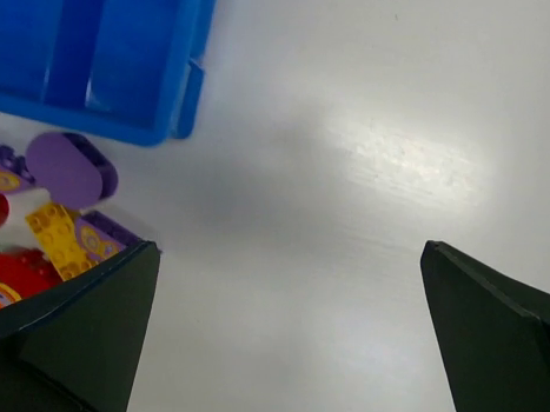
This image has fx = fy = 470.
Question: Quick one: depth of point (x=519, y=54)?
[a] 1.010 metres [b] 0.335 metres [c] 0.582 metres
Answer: [b]

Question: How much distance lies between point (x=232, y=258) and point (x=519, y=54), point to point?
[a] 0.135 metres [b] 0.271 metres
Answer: [b]

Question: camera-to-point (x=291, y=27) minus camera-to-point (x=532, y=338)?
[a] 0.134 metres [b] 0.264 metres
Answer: [b]

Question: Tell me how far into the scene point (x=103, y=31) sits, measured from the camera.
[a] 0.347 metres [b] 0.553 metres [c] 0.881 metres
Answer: [a]

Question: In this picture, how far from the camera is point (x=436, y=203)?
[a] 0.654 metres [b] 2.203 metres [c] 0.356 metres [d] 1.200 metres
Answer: [c]

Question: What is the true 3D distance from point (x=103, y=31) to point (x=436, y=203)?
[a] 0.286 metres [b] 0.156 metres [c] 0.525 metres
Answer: [a]

